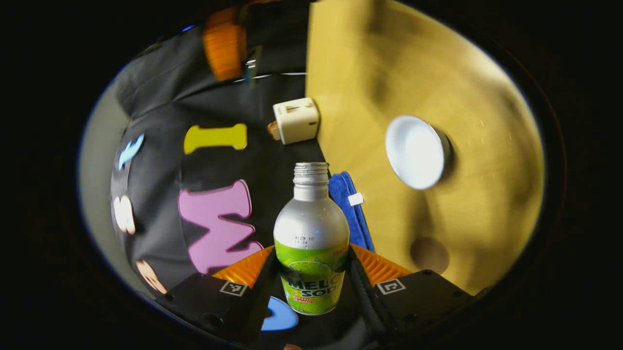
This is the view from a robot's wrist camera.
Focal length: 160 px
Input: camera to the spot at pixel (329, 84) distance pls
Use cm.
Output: Approx. 37.2 centimeters.
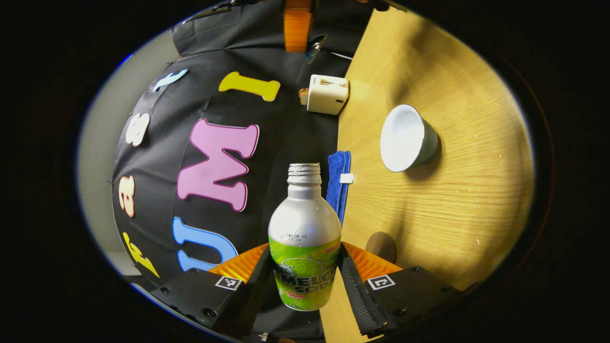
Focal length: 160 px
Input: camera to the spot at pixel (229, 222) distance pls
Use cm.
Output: Approx. 42.8 centimeters.
